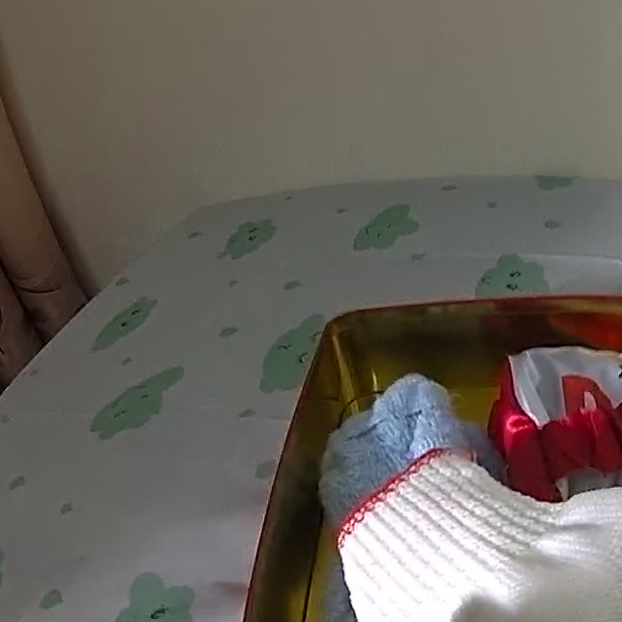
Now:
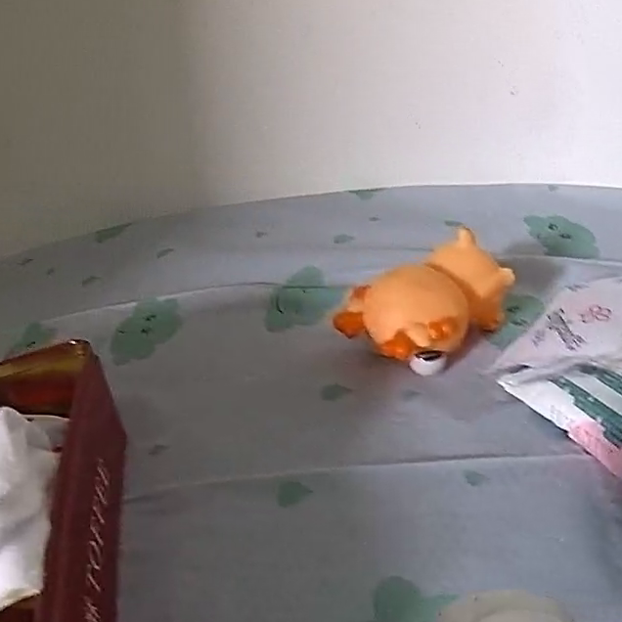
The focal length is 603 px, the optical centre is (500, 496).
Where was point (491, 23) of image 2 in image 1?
out of view
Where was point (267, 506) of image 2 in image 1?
out of view
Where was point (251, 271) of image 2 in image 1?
out of view
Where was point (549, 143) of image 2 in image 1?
out of view
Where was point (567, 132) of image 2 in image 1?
out of view
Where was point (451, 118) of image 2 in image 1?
out of view
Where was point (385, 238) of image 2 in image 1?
out of view
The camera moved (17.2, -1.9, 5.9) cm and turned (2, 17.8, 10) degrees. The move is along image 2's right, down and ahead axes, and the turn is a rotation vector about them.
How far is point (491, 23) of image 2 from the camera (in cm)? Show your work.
Match in image 1: out of view, so can't triangulate
Depth by eye ~ 32.5 cm
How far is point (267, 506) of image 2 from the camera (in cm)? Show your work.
Match in image 1: out of view, so can't triangulate
Depth by eye ~ 21.5 cm
